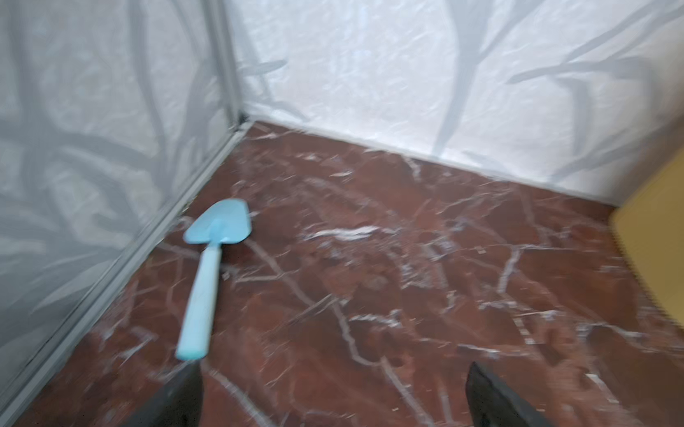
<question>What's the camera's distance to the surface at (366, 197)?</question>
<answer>41.5 cm</answer>
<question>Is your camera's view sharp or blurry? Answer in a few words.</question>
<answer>Somewhat blurry overall</answer>
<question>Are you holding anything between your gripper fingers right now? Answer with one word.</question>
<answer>No</answer>
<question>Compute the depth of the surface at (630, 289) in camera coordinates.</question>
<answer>36.1 cm</answer>
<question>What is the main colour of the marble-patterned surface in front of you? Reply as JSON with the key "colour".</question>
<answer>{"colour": "reddish brown"}</answer>
